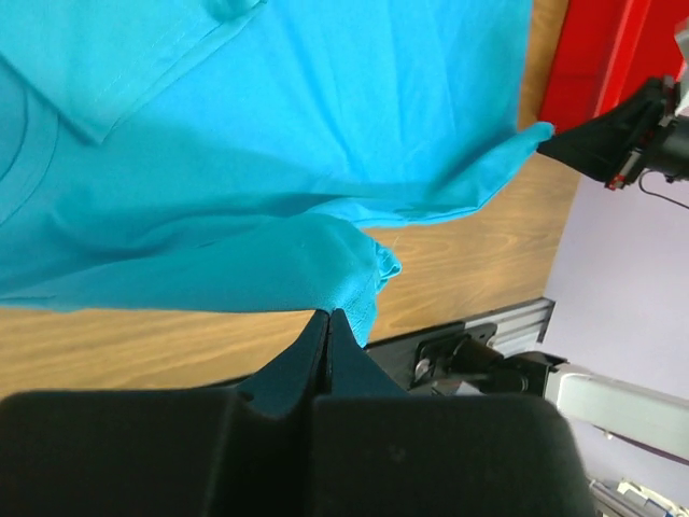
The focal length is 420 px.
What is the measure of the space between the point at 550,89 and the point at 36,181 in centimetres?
57.9

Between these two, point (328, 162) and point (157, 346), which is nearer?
point (157, 346)

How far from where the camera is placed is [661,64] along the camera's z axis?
0.671 metres

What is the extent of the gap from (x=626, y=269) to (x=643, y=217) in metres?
0.094

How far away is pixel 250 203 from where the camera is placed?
1.069ft

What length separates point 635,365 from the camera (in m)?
0.733

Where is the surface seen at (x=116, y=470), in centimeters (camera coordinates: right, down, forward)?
(-1.7, 1.5, 3.0)

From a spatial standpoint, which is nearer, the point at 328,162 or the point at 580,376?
the point at 328,162

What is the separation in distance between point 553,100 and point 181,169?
49.3cm

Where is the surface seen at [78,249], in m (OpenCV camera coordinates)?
(-0.168, -0.009, 0.261)

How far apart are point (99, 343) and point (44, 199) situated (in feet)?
0.346

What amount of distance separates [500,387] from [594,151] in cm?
30.0

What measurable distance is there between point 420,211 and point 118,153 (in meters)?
0.287

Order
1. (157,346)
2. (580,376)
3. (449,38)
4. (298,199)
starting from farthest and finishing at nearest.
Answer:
(580,376) > (449,38) > (298,199) > (157,346)

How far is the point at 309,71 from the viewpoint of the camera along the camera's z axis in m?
0.324

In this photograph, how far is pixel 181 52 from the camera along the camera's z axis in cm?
26.0

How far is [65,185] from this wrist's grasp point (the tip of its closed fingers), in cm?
19.7

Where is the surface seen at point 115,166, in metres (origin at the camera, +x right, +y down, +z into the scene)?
(-0.143, -0.060, 0.259)

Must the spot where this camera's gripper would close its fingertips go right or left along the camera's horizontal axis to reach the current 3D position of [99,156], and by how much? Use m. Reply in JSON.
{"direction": "left", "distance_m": 0.143}

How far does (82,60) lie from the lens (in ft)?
0.756

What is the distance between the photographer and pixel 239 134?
0.304m

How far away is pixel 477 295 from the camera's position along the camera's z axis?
24.77 inches

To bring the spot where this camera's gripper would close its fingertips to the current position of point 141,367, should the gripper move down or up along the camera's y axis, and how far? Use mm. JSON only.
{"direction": "down", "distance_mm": 60}

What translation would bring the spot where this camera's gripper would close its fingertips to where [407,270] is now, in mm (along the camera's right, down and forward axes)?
(77, -10, 346)

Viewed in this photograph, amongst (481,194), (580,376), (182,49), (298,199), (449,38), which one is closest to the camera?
(182,49)

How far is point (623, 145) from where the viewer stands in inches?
16.81

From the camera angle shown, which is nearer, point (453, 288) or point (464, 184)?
point (464, 184)
